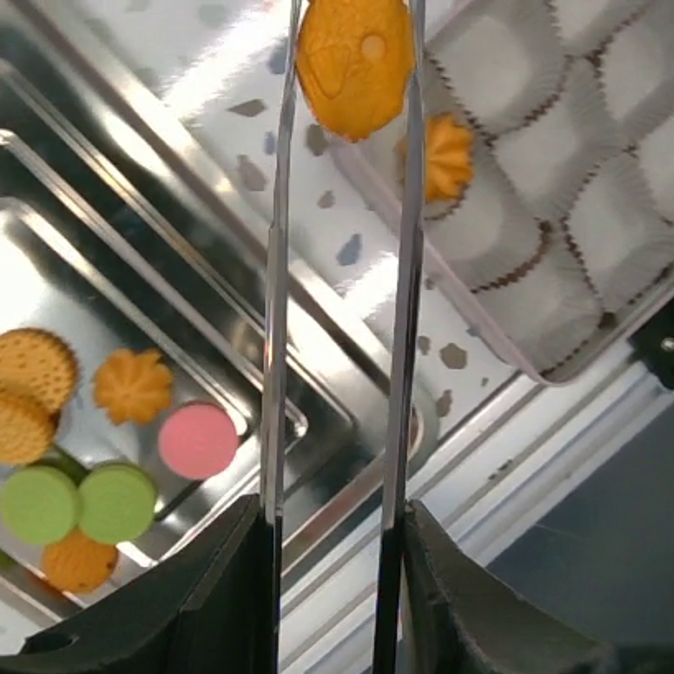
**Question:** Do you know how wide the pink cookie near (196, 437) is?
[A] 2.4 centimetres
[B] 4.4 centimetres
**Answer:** B

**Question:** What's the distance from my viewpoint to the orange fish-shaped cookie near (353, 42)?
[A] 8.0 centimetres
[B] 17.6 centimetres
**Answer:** B

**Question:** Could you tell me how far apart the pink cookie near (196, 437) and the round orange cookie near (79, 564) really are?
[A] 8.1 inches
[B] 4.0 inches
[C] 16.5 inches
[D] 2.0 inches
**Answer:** B

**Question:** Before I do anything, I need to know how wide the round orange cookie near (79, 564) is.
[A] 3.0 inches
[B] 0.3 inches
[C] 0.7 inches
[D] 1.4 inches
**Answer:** D

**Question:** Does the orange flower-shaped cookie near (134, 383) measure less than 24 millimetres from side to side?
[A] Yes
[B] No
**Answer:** B

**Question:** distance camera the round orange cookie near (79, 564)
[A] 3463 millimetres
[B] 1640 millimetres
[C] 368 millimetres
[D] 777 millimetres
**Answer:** C

